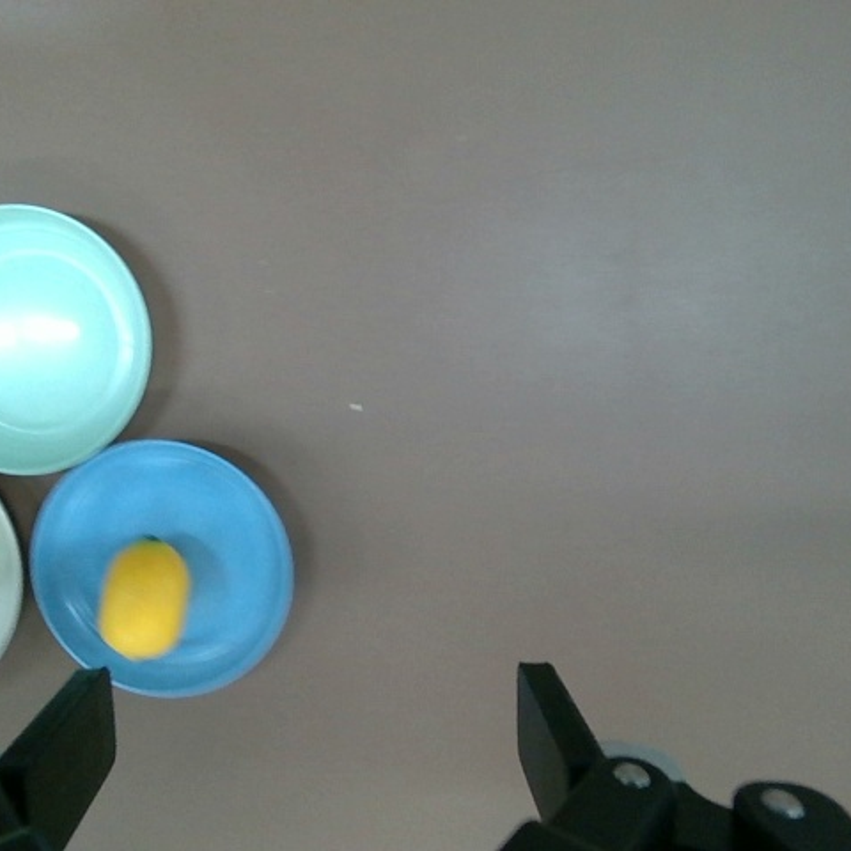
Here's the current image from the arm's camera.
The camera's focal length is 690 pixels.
### If this photo were mirrored left to right, would the part of the blue plate @ column 242, row 550 end up on the left half?
No

### Would cropping away the right half of the photo leave the part of the blue plate @ column 242, row 550 in it?
Yes

